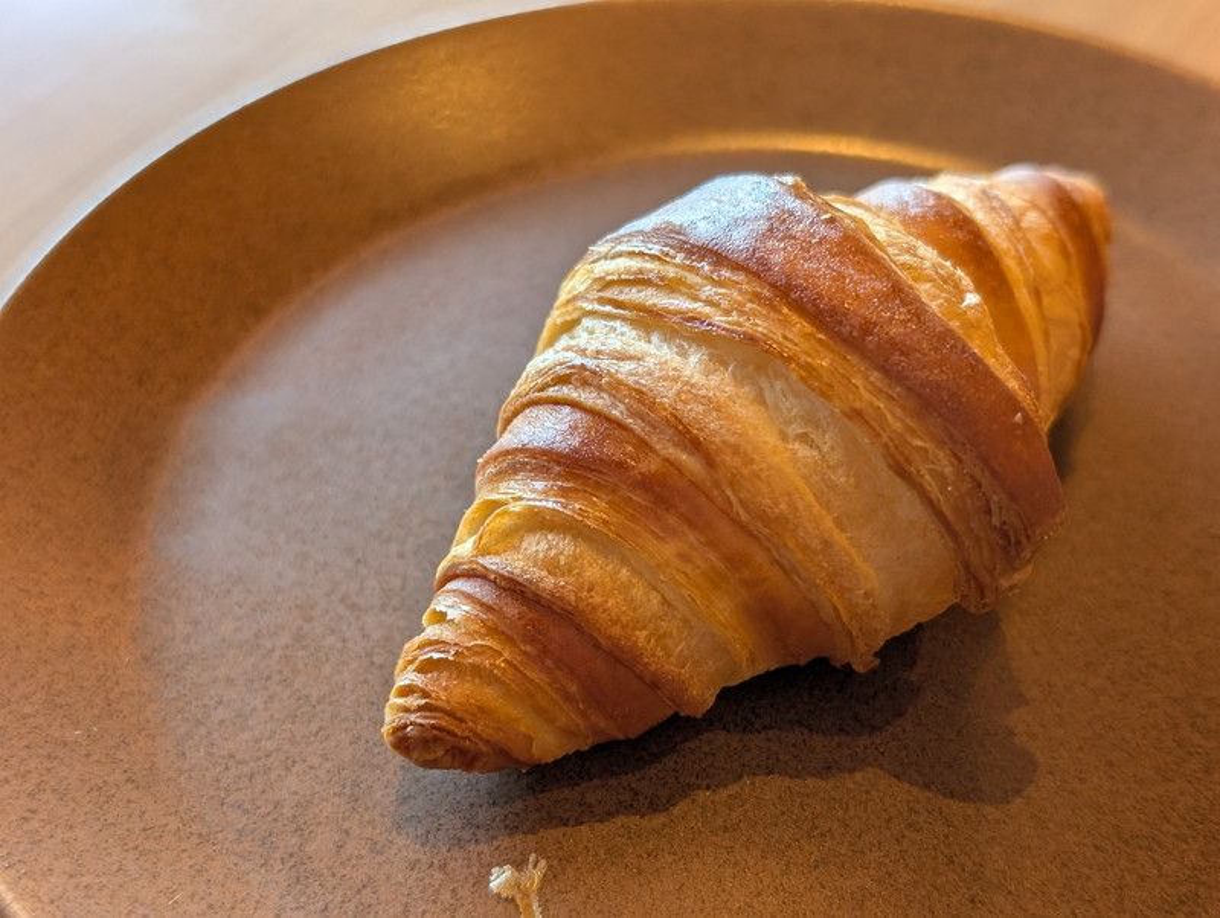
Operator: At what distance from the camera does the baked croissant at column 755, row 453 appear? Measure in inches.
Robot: 8.1 in
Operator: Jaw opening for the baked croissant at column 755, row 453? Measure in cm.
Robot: 6.9 cm
